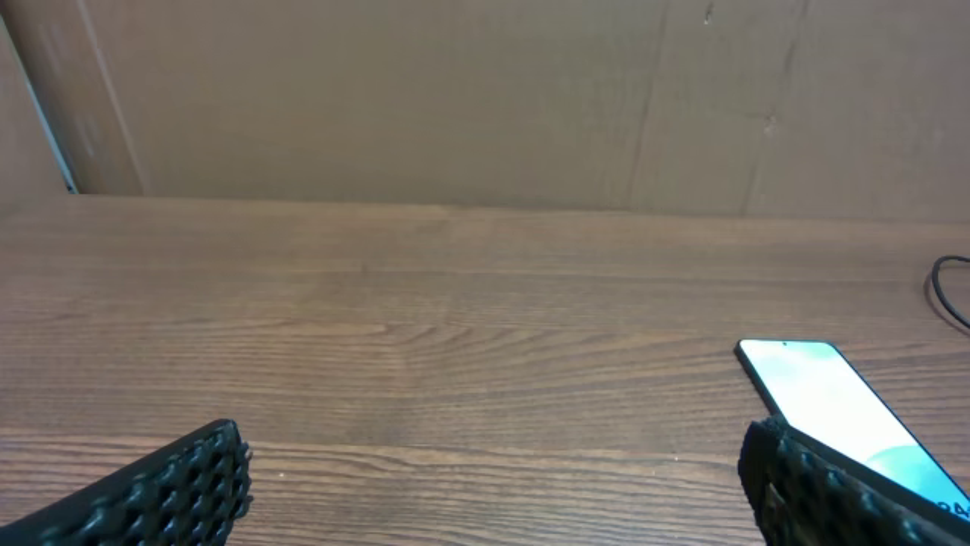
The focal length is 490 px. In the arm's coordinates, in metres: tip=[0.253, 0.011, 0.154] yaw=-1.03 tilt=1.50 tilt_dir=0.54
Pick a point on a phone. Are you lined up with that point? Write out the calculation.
Phone: pixel (813, 389)
Spot straight below the gripper: below the image
Error right in the image ≈ 0.233 m
Error up in the image ≈ 0.189 m
Image right, in the arm's axes = (cos(yaw), sin(yaw)) = (cos(-1.03), sin(-1.03)) = (0.515, -0.857)
Image up, in the arm's axes = (-sin(yaw), cos(yaw)) = (0.857, 0.515)
Move = error right × image right + error up × image up = 0.233 × (0.515, -0.857) + 0.189 × (0.857, 0.515) = (0.282, -0.102) m
New position = tip + move = (0.253, 0.011) + (0.282, -0.102) = (0.535, -0.091) m
Distance to move = √(0.282² + (-0.102)²) = 0.300 m
Lined up (within 0.02 m)? 0.300 ≥ 0.02, so no
